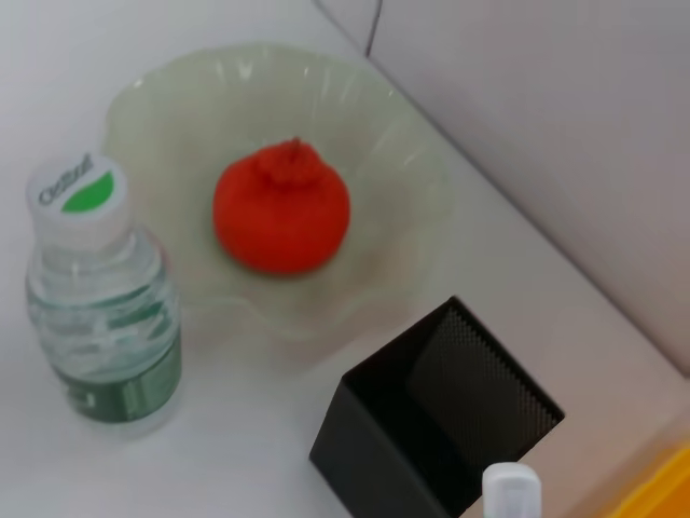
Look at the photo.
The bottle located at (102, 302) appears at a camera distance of 25.0 centimeters.
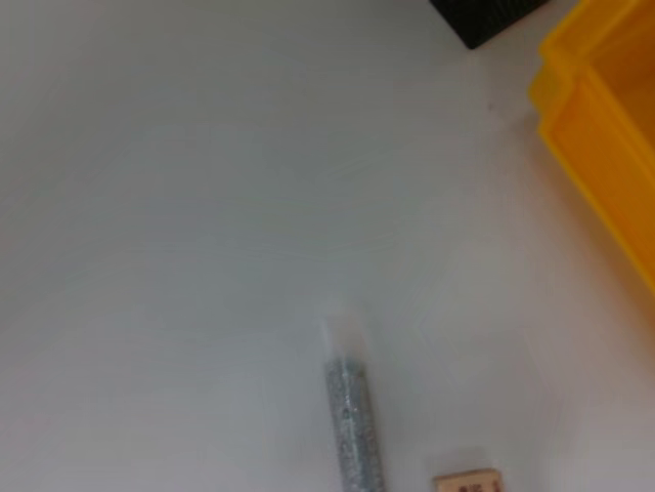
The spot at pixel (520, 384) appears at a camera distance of 22.1 centimeters.
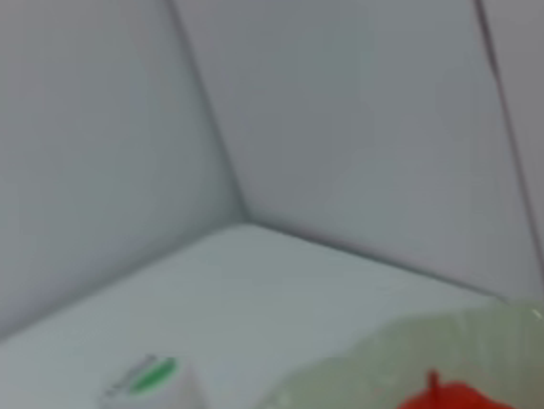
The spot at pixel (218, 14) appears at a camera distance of 89.4 centimeters.
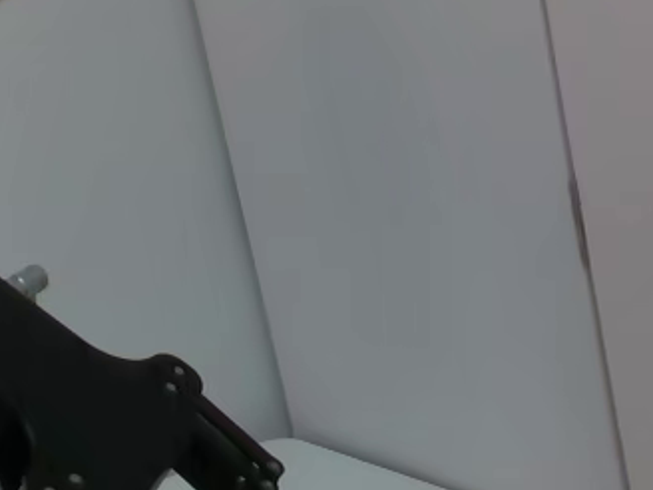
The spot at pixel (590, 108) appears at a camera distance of 60.0 centimeters.
